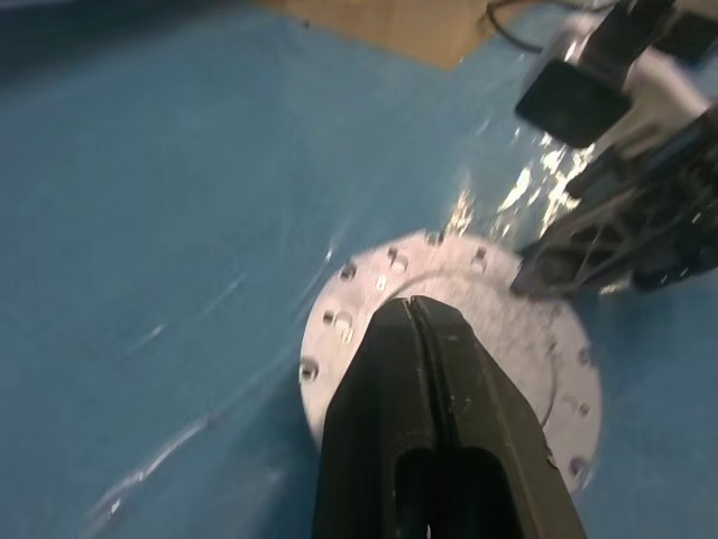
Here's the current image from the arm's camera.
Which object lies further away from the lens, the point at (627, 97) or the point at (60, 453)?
The point at (627, 97).

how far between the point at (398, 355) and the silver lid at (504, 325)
Roughly 9.5 cm.

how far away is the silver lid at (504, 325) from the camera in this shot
Roughly 15.6 cm.

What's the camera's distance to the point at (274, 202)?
Roughly 23.2 cm.

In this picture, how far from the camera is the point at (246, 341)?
Roughly 17.4 cm.

